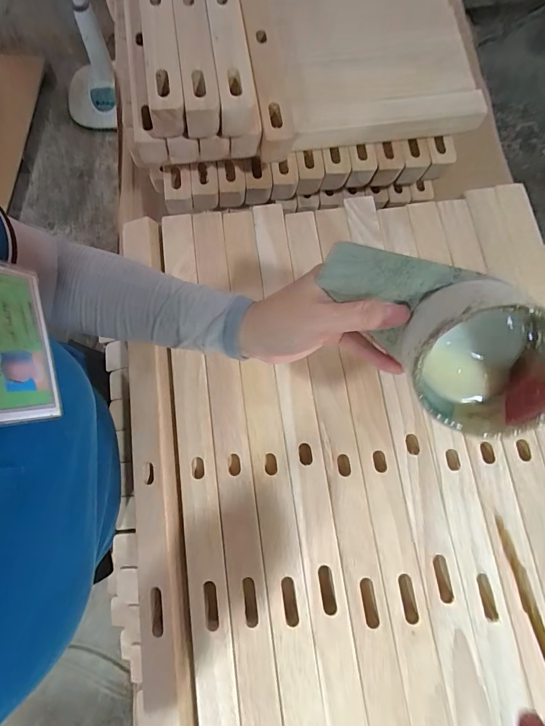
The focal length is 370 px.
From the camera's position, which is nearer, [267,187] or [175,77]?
[175,77]

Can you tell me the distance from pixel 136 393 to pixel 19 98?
1731 millimetres

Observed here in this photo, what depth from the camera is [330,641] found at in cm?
33.8

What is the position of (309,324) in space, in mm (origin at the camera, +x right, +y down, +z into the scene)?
(22, -27, 253)

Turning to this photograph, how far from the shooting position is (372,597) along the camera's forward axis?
350 mm

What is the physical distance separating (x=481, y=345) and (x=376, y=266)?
0.084 metres

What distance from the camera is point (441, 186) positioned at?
57.9cm

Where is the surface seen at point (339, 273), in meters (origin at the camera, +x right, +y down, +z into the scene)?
(0.043, -0.062, 0.258)

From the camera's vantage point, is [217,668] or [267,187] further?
[267,187]

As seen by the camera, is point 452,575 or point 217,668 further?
point 452,575

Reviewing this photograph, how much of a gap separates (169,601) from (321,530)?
0.148 m

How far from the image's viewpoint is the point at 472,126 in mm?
475

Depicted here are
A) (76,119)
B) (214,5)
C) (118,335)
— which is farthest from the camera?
(76,119)

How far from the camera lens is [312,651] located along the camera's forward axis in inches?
13.23

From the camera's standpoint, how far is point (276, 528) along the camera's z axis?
0.349 meters

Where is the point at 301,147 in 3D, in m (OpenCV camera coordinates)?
(0.032, -0.271, 0.461)

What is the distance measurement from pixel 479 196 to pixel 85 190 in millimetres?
1509

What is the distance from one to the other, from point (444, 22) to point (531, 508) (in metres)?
0.590

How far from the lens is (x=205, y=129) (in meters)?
0.359

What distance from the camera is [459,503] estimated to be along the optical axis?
374mm

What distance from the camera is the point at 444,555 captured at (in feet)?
1.190

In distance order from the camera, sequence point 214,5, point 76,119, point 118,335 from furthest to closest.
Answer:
point 76,119 → point 214,5 → point 118,335

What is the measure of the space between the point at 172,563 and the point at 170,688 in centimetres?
9.4
